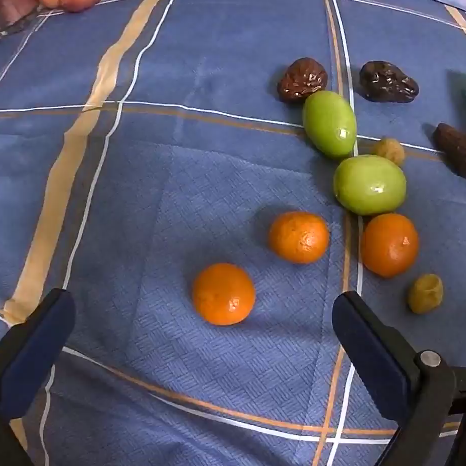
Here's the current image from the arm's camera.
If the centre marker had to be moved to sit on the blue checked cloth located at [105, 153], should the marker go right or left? left
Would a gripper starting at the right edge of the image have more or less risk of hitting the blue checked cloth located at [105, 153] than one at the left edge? less
